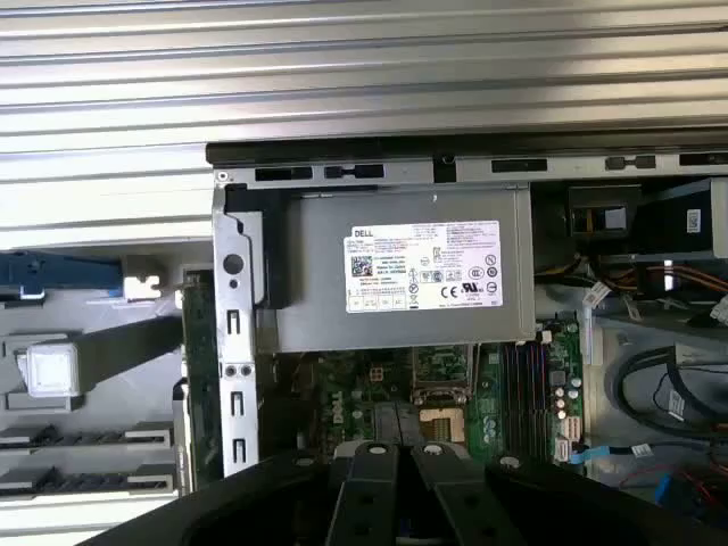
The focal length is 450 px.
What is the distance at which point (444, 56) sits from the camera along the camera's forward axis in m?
0.38

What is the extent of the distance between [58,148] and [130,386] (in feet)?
0.69

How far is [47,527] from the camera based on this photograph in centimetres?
37.9

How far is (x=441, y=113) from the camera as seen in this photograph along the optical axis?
37.7 cm

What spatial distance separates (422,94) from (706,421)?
361mm

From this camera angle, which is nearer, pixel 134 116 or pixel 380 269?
pixel 380 269

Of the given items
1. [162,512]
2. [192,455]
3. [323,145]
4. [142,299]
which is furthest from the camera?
[142,299]

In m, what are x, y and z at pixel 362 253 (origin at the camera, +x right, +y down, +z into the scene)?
(-0.001, -0.013, 0.223)

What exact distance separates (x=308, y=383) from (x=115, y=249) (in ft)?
0.65

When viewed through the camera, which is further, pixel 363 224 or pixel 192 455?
pixel 192 455

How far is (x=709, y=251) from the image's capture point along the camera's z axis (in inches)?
8.99

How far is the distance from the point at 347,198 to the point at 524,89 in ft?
0.80

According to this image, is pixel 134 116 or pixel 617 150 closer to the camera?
pixel 617 150

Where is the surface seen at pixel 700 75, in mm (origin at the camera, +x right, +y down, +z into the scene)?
(284, -172, 377)

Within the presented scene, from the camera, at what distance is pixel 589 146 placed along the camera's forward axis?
0.702 feet

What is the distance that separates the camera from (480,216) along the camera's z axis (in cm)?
22.4

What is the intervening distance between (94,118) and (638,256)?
0.43 m

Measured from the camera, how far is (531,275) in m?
0.23

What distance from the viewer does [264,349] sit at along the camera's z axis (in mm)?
221

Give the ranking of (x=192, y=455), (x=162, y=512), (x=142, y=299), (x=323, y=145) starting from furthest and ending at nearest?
(x=142, y=299) → (x=192, y=455) → (x=323, y=145) → (x=162, y=512)

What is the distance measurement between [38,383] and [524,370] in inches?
12.97

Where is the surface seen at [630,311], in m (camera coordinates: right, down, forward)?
(0.199, 0.024, 0.333)

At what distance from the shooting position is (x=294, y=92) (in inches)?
14.85
